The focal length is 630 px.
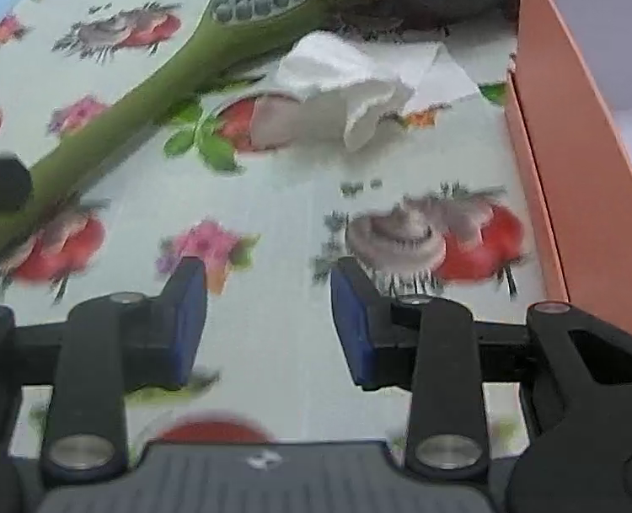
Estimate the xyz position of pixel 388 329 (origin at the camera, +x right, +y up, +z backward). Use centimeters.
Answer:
(1.1, -1.2, -9.9)

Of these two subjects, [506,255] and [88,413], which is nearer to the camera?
[88,413]

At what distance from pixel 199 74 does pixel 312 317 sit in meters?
0.23

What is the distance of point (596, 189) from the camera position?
0.24 metres

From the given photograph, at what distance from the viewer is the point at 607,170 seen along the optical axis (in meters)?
0.23

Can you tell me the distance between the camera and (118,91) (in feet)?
1.55

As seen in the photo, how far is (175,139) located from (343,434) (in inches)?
9.78

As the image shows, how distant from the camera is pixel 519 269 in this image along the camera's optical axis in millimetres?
333

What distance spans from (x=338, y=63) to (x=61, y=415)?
340 millimetres

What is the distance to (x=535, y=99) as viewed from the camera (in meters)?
0.34

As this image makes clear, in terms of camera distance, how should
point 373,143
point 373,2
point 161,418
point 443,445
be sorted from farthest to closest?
point 373,2 → point 373,143 → point 161,418 → point 443,445

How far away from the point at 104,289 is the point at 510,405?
0.23m

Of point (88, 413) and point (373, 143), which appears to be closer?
point (88, 413)

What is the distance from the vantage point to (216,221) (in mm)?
378

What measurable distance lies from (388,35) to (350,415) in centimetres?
33.0

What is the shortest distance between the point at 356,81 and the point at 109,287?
0.19 metres

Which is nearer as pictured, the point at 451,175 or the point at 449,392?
the point at 449,392

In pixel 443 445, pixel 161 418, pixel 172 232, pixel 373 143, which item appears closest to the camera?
pixel 443 445

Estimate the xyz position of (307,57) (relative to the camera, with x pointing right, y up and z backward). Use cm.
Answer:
(-0.4, 12.0, -36.4)

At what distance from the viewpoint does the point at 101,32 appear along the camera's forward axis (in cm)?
53.4

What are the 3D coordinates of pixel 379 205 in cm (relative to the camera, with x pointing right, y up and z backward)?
(3.8, 3.1, -37.6)

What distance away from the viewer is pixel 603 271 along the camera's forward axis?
23.5 cm

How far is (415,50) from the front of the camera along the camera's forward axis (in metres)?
0.46
